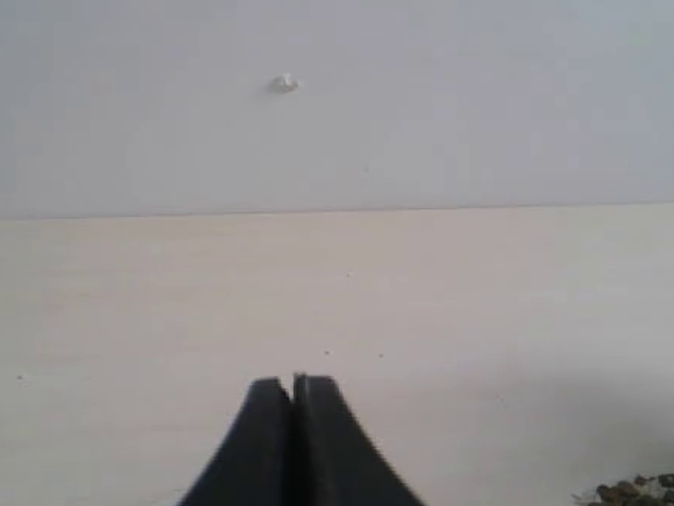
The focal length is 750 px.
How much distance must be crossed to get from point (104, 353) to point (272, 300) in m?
0.136

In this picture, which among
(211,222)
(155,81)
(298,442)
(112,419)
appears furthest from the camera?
(211,222)

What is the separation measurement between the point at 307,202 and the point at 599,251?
0.269 m

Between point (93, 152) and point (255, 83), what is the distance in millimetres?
152

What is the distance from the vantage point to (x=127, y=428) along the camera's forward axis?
43.4cm

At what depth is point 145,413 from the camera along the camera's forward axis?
1.468 ft

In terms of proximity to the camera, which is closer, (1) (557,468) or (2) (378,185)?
(1) (557,468)

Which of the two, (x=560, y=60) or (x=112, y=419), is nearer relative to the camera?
(x=112, y=419)

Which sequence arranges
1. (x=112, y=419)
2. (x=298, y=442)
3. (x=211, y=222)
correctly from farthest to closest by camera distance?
(x=211, y=222)
(x=112, y=419)
(x=298, y=442)

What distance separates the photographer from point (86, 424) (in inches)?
17.08

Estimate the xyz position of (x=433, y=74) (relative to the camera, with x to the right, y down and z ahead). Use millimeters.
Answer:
(86, -160, 678)

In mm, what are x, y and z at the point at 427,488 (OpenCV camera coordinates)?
(49, 129, 422)

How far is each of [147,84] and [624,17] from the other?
428 millimetres

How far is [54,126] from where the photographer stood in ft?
2.020

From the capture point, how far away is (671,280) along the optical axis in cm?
66.8

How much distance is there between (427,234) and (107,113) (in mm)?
305

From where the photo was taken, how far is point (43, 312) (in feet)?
1.733

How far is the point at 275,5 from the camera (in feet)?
2.000

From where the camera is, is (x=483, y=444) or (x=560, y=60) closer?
(x=483, y=444)

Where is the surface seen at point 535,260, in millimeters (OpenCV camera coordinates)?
(173, 6, 676)

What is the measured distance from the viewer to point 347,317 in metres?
0.564

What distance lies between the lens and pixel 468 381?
512mm

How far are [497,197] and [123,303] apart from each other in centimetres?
39.7
